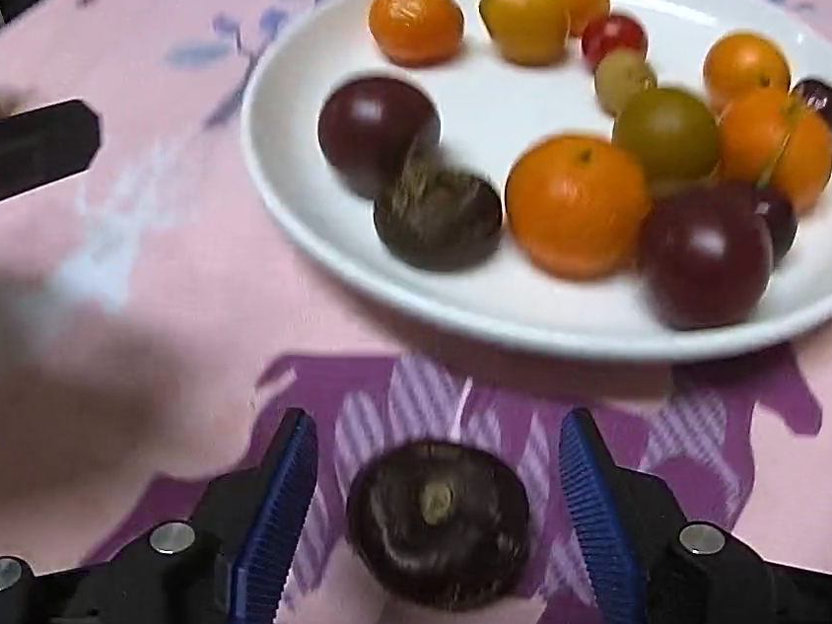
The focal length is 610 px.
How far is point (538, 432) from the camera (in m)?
0.157
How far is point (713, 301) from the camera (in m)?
0.145
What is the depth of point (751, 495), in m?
0.137
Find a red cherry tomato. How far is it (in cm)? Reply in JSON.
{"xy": [614, 32], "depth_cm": 23.8}
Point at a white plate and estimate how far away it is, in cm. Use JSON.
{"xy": [494, 106], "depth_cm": 24.7}
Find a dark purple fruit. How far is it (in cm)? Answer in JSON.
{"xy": [374, 120], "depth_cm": 19.0}
